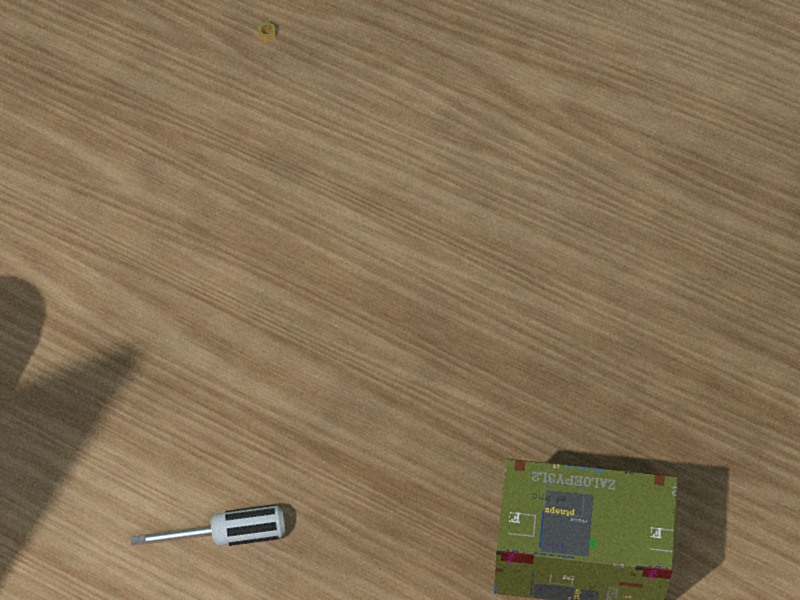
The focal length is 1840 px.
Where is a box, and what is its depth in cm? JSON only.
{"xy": [584, 533], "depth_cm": 113.6}
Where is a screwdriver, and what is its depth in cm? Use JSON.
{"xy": [229, 528], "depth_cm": 120.3}
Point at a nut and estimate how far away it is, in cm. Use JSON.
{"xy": [264, 28], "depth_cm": 142.2}
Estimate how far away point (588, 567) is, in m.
1.136
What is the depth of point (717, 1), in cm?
142.7
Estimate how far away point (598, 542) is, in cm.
113.3
